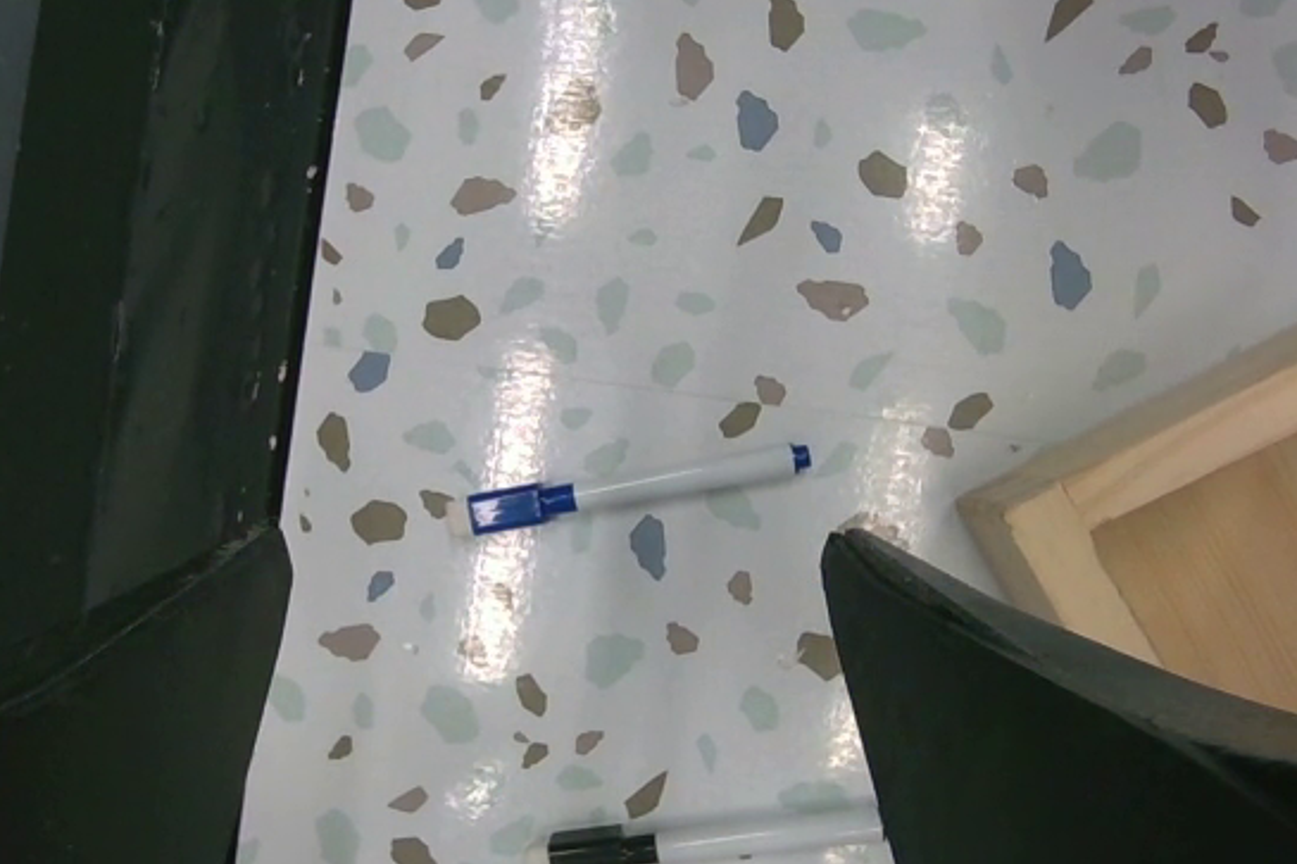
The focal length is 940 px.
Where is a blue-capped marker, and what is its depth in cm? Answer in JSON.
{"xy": [517, 508], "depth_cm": 29.0}
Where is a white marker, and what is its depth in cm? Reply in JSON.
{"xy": [584, 855], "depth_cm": 28.3}
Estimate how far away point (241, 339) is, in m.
0.31
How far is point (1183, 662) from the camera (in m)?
0.26
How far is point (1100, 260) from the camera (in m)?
0.27
